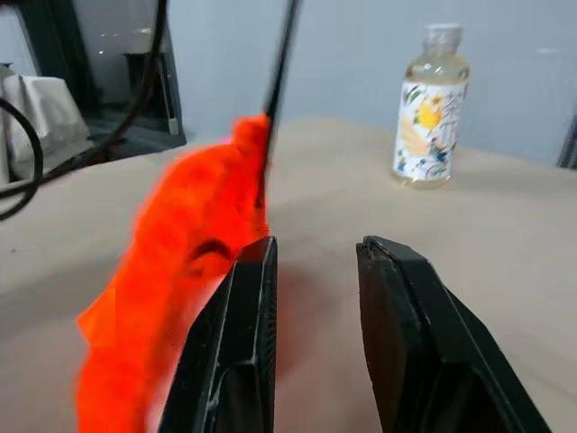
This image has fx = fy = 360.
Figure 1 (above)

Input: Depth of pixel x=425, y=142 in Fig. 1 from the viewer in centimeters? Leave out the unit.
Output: 38.7
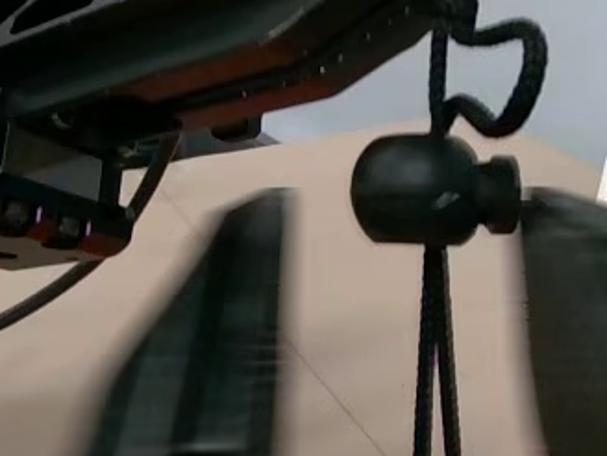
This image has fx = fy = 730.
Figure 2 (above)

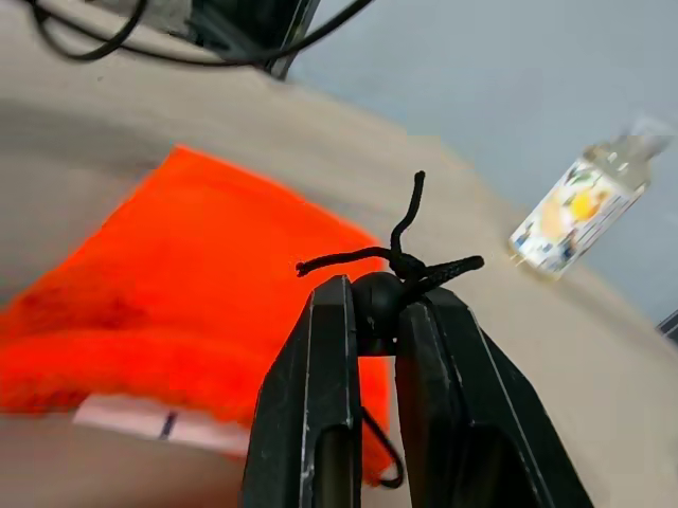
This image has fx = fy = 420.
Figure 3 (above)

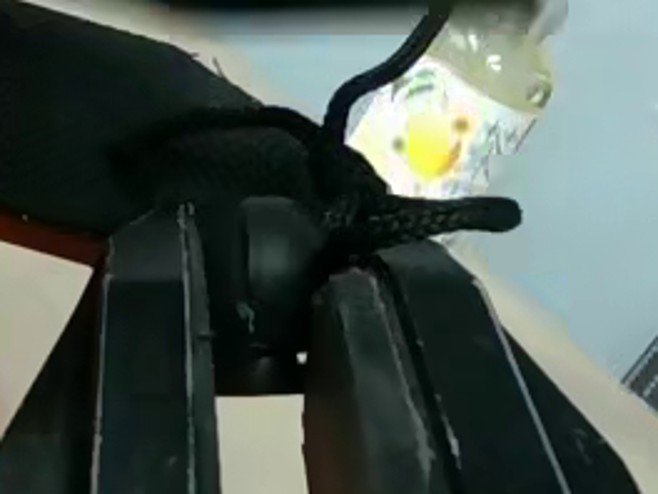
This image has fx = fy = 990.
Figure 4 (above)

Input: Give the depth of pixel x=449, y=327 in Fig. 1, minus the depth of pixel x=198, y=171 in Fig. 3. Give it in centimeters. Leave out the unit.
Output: -18.9
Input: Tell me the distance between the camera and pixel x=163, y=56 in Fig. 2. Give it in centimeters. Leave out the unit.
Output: 9.2
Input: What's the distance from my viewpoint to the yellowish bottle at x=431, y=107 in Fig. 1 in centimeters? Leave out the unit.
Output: 37.3
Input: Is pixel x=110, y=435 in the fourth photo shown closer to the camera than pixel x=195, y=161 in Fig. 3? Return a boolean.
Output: true
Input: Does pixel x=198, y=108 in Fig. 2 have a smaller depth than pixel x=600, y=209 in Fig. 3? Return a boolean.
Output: true
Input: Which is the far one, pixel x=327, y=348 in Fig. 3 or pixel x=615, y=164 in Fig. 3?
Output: pixel x=615, y=164 in Fig. 3
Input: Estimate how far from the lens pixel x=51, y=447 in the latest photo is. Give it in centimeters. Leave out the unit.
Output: 6.4
